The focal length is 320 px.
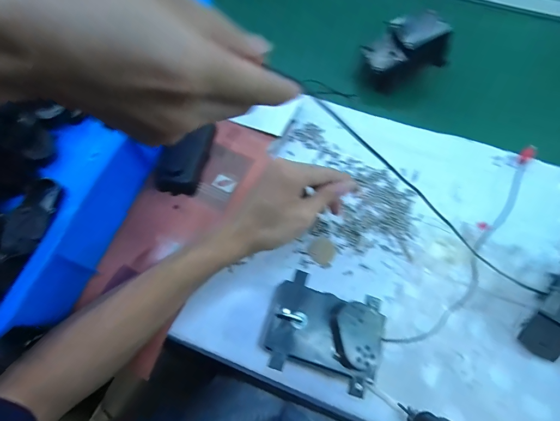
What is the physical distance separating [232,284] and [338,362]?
13.0cm

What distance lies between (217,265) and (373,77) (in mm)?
348

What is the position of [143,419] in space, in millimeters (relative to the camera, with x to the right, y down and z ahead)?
(-311, 475, 727)

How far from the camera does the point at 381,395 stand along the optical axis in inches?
11.50

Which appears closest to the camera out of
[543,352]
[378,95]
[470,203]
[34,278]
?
[34,278]

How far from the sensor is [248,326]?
1.048 feet

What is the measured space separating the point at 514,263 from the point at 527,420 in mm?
145

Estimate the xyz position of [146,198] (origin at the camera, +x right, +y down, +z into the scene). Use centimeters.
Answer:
(-15.3, -1.4, 36.5)

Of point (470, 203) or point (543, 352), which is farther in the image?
point (470, 203)

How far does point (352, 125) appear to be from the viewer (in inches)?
16.50

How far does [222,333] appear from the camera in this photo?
1.037ft

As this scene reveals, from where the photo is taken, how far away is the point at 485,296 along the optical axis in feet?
1.080

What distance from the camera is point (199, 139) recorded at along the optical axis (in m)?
0.388

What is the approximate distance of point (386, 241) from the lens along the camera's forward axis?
1.161ft

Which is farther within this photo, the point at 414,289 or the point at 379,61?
the point at 379,61

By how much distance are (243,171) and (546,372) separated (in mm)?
367

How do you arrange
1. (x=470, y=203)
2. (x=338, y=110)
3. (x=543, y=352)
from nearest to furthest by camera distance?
(x=543, y=352) < (x=470, y=203) < (x=338, y=110)

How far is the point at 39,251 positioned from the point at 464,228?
0.416 m

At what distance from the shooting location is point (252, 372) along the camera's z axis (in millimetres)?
311

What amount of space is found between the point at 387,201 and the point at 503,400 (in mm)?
216

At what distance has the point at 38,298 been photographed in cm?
26.5

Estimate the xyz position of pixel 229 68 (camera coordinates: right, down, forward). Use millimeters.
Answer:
(-22, -62, 140)
